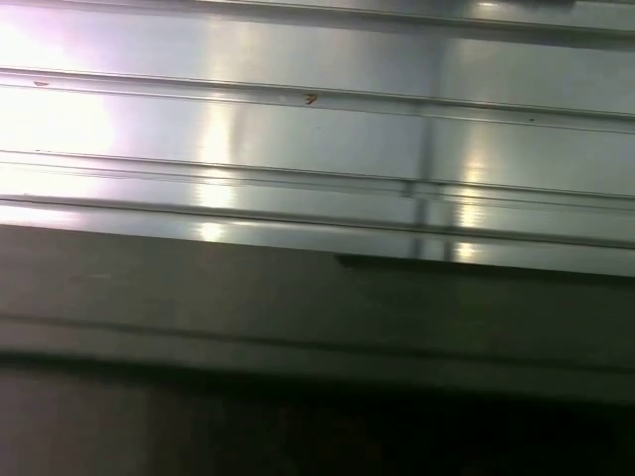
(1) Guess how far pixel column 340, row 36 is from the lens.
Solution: The camera is 7.6 inches from pixel column 340, row 36.
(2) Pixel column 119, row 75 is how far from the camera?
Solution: Roughly 7.6 inches.
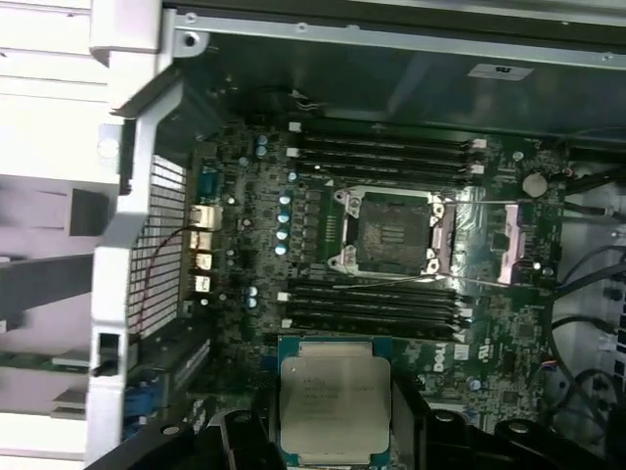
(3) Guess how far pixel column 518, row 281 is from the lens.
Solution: The camera is 12.9 inches from pixel column 518, row 281.
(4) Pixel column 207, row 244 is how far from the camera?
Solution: Roughly 11.7 inches.
